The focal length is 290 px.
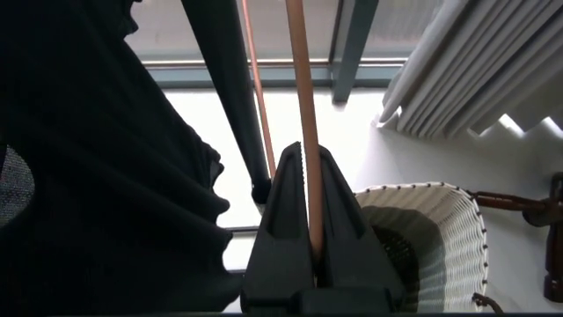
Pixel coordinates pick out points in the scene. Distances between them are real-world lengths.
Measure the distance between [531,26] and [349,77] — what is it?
50.6 centimetres

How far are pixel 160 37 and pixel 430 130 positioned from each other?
41.91 inches

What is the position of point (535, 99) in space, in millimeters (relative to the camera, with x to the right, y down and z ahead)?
(869, -203, 958)

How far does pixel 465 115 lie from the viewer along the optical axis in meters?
0.97

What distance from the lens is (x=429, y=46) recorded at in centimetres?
75.8

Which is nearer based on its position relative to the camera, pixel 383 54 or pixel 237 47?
pixel 237 47

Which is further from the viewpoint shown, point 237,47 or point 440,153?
point 440,153

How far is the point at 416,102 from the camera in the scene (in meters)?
0.95

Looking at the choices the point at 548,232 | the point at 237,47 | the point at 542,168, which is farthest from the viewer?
the point at 542,168

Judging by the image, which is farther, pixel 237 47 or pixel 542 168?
pixel 542 168

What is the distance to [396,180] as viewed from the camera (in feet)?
3.41

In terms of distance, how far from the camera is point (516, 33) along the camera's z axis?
2.162 ft

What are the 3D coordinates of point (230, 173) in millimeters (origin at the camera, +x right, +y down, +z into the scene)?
(-188, 57, 1077)

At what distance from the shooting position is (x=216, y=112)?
1167 millimetres

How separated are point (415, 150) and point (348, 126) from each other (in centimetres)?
26.6

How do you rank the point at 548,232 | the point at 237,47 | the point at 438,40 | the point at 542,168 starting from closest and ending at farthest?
the point at 237,47, the point at 438,40, the point at 548,232, the point at 542,168

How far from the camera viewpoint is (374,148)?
108.6cm

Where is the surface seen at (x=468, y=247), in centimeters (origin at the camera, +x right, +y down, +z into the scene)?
(40.0, 18.9, 59.9)

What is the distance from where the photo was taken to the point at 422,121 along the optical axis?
1019mm

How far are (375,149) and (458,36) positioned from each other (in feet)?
1.56

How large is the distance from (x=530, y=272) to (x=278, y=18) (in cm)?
119.4

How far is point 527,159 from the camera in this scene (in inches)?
41.52

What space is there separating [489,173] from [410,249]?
491 millimetres
